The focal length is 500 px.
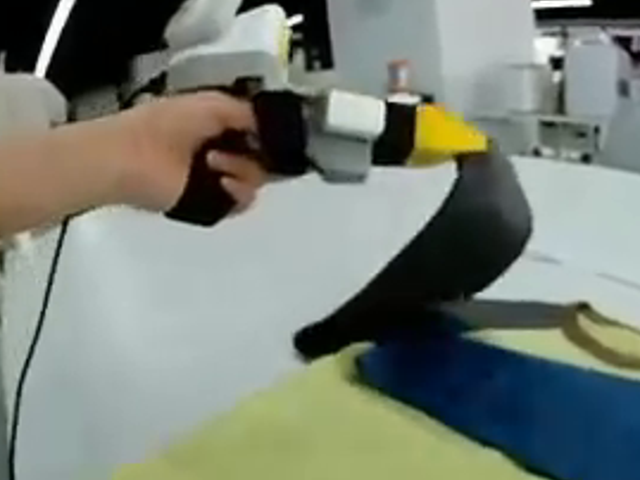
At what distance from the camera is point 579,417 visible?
267 mm

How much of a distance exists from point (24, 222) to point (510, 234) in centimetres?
26.2

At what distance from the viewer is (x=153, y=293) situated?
67.1 centimetres

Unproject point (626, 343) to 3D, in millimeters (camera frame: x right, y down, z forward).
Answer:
(241, 71, 340)

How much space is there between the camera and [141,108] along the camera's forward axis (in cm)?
25.5

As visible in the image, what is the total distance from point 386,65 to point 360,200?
2493 mm

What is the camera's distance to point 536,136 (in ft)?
10.303

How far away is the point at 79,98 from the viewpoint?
5.446 meters

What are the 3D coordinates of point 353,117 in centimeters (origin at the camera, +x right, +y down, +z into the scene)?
(1.5, -6.4, 25.7)

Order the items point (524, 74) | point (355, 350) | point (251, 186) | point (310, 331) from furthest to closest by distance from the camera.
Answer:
point (524, 74) → point (310, 331) → point (355, 350) → point (251, 186)

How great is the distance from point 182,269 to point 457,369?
0.502 metres

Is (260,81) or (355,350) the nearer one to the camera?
(260,81)

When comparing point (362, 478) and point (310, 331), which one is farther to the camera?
point (310, 331)

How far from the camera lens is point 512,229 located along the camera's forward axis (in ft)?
0.872

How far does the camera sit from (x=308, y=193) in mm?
1107

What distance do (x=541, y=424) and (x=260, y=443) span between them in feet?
0.603

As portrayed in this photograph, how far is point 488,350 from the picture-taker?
364 mm

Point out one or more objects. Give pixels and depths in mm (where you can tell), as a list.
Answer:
- collar (626, 340): 343 mm
- black sleeve (460, 255): 267 mm
- black cable (15, 421)
